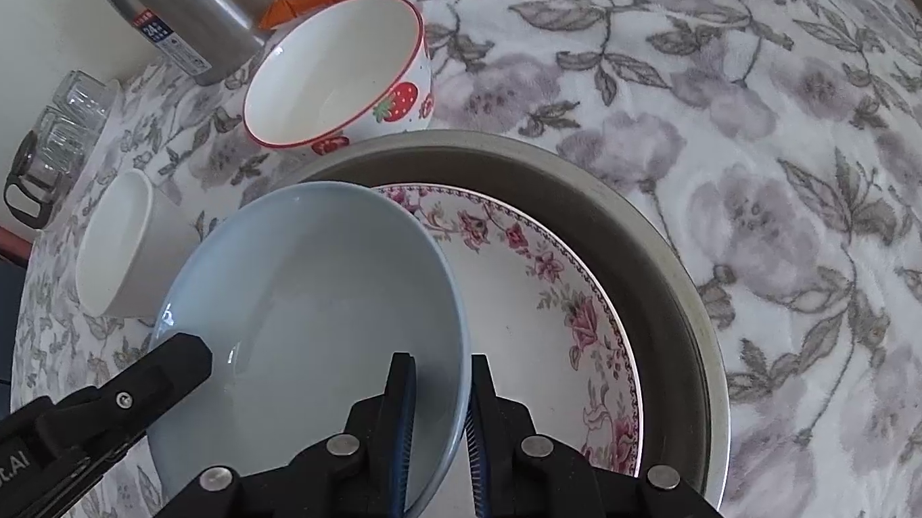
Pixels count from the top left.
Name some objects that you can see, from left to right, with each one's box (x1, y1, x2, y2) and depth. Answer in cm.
1. white cup: [75, 168, 200, 317], 24.9 cm
2. metal basin: [281, 131, 729, 508], 10.3 cm

